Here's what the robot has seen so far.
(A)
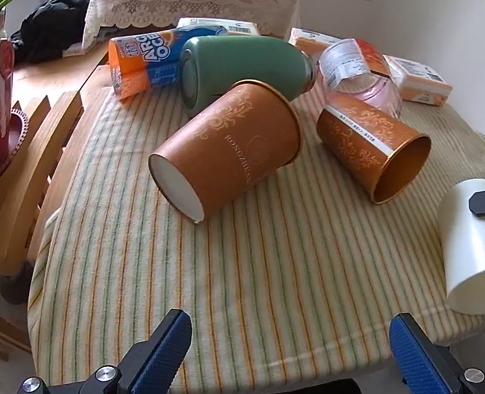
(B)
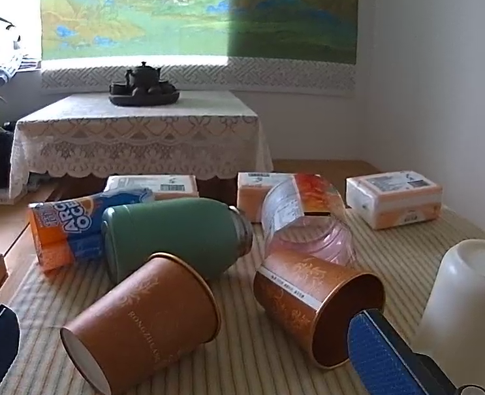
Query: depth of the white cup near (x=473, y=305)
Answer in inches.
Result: 8.1 inches
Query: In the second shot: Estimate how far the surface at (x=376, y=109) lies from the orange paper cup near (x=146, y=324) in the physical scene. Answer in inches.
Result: 71.5 inches
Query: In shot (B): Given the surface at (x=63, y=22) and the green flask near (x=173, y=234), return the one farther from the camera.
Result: the surface at (x=63, y=22)
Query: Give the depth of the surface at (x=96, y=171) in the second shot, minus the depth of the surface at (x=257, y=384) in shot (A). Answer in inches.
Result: 37.7 inches
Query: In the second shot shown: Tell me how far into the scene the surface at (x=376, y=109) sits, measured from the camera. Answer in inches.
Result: 71.8 inches
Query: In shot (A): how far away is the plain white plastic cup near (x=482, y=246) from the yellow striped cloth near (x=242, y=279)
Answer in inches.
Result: 6.4 inches
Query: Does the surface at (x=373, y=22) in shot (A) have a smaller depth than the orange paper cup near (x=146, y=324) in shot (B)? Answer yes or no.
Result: no
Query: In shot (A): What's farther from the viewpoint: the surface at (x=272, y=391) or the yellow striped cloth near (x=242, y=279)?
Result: the yellow striped cloth near (x=242, y=279)
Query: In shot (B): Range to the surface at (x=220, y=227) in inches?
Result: 13.3 inches
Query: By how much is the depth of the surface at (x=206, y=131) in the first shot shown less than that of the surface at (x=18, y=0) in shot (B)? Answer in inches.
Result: 67.9 inches
